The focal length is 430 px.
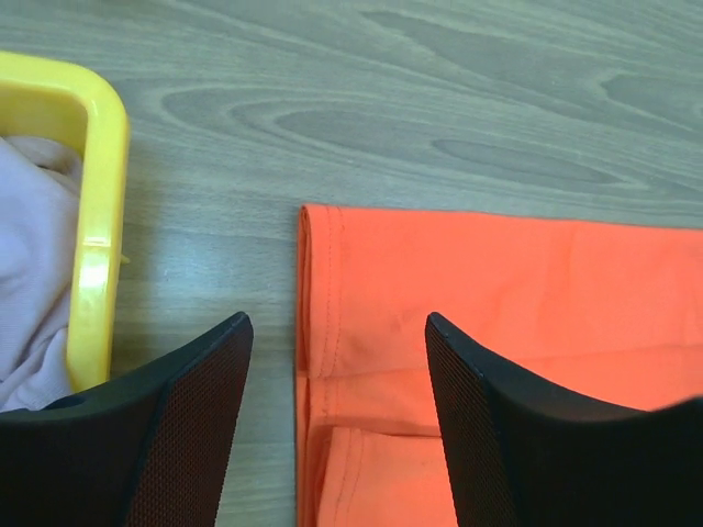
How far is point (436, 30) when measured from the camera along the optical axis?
271 millimetres

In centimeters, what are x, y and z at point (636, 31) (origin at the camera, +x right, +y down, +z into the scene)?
(22.1, -18.6, 33.3)

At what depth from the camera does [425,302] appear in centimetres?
24.8

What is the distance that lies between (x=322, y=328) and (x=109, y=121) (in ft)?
0.406

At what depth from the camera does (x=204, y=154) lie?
0.715 ft

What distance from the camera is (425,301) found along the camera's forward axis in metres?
0.248

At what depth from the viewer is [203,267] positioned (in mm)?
213

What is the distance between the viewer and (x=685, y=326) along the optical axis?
319mm

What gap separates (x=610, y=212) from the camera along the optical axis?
0.306 metres

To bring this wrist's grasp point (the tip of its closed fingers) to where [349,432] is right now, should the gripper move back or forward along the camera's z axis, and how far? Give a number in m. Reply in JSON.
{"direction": "forward", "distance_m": 0.060}

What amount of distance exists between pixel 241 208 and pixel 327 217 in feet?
0.150

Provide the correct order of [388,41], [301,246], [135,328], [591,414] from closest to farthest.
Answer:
[591,414]
[135,328]
[301,246]
[388,41]

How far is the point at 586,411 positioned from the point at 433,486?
0.670ft

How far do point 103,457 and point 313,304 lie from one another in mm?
147

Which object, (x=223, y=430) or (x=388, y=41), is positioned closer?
(x=223, y=430)

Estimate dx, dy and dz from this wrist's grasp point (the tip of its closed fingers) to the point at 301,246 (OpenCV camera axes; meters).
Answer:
(-0.021, -0.030, 0.077)

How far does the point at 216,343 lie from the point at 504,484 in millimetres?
76

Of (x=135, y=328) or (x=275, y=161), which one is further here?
(x=275, y=161)

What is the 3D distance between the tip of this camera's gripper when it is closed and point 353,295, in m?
0.072

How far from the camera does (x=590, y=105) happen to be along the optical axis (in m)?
0.309

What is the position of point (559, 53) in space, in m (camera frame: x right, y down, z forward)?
(0.147, -0.154, 0.304)

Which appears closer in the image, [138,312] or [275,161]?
[138,312]

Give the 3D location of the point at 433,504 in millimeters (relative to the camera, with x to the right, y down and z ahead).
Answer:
(45, 134, 242)

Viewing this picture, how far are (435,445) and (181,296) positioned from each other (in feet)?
0.528

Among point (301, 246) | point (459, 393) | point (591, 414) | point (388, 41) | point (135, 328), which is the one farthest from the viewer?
point (388, 41)

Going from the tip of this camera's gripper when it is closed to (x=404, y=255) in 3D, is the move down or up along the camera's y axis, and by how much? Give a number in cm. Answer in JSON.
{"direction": "up", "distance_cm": 2.6}

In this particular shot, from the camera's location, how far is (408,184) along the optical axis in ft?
0.835
